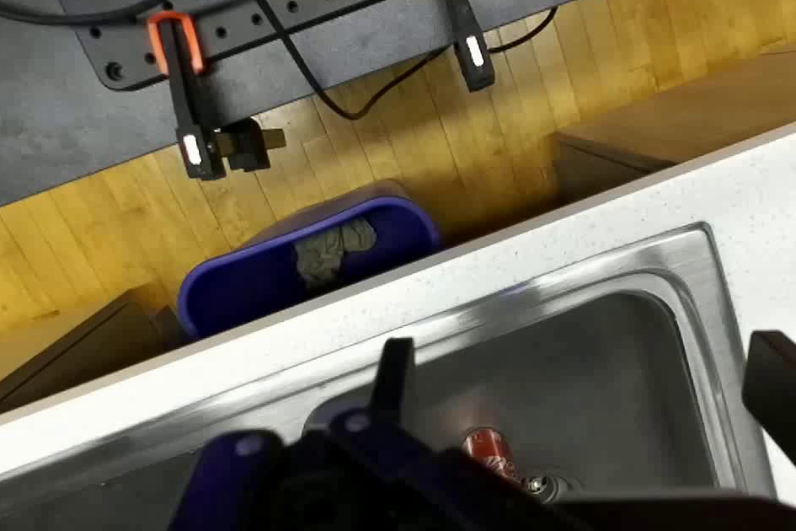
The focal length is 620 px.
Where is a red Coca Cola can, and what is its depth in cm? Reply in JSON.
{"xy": [483, 443], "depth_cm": 70.1}
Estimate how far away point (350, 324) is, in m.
0.50
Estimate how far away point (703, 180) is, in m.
0.49
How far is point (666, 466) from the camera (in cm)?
66.2
